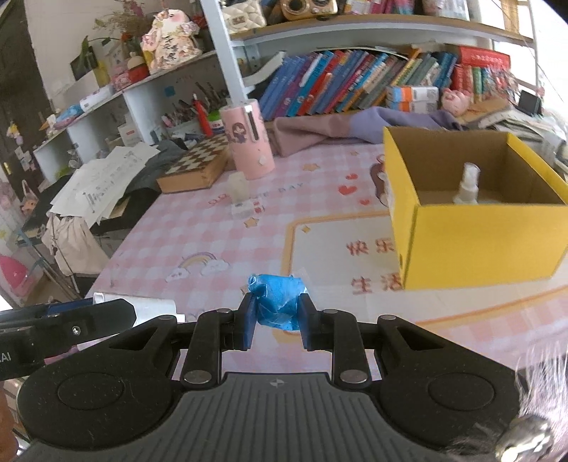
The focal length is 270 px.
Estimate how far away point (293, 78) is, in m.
0.665
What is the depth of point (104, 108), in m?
0.988
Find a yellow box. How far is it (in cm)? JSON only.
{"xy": [429, 217], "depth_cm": 20.7}
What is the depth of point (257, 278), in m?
0.145
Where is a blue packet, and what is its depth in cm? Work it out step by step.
Location: (277, 294)
Endpoints: (275, 327), (278, 275)
Apparent size = sqrt((278 - 275)^2 + (327 - 275)^2) = 52 px
Real size: about 2.9 cm
Distance = focal length * real size / apparent size = 270 * 2.9 / 52 = 15.1 cm
